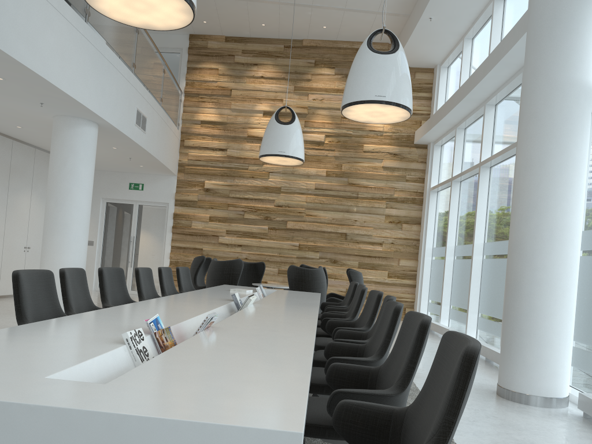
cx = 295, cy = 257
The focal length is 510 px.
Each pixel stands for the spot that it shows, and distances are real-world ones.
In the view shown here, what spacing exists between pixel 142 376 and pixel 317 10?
1110cm

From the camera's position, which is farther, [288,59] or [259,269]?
[288,59]

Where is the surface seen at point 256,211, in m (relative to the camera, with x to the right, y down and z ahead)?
(-0.97, -1.15, 12.72)

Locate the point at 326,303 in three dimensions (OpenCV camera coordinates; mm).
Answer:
(464, 686, 7698)

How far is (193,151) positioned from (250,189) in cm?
175

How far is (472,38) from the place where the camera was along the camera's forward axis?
415 inches

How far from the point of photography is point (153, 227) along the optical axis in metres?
13.1

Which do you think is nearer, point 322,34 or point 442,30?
point 442,30

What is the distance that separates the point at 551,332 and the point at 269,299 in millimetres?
2867

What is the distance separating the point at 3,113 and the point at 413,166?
28.2 ft

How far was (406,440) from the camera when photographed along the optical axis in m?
1.98

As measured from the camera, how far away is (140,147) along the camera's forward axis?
971 centimetres

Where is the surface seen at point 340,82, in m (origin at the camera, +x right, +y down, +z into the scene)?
(1.10, -4.30, 12.60)

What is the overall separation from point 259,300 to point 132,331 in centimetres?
306

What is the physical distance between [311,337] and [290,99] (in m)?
10.6

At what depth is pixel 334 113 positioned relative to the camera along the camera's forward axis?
497 inches

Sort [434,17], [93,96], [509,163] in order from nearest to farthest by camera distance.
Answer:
[93,96]
[509,163]
[434,17]

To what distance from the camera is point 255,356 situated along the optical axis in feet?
7.58

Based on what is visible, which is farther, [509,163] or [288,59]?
[288,59]

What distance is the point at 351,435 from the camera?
2080 mm

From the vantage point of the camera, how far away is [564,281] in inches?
194

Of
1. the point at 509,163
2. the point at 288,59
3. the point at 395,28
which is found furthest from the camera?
the point at 288,59

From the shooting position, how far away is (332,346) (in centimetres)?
374
